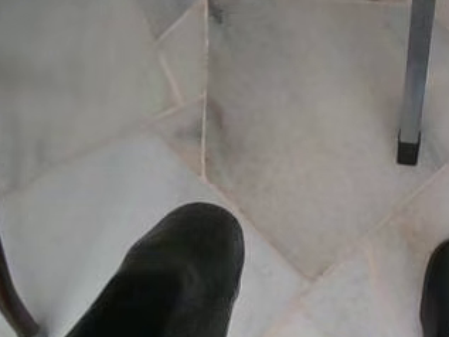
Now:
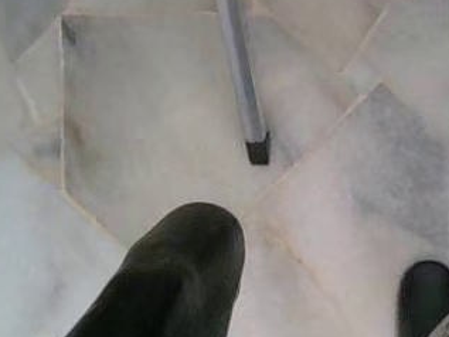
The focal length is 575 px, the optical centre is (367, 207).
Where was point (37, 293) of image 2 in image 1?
hidden
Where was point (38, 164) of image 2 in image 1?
[180, 148]
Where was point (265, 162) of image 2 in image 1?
[413, 162]
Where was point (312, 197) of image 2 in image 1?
out of view
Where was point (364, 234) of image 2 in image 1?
out of view
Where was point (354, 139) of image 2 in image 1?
out of view
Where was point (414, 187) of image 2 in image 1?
out of view
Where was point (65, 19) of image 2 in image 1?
out of view
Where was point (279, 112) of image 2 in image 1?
[430, 111]
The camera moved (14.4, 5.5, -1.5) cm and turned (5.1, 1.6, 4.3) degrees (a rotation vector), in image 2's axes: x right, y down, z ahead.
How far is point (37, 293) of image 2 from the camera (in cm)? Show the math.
Match in image 1: hidden, so can't triangulate
Depth by eye ≈ 63.2 cm
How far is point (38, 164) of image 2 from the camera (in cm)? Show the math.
Match in image 1: (180, 148)
Lens distortion: small
With the camera's turn undone = (180, 148) rotated by (-5.1, -1.6, -4.3) degrees = (161, 214)
Disparity in x = 161 - 38 = 123 px
Pixels from centre = 161 - 367 = -206 px
Depth = (focal length × move right - pixels from centre × move ahead) / disparity = (575 × 14.4 - (-206) × (-1.5)) / 123 = (8280 - 309) / 123 = 7971 / 123 = 64.8 cm
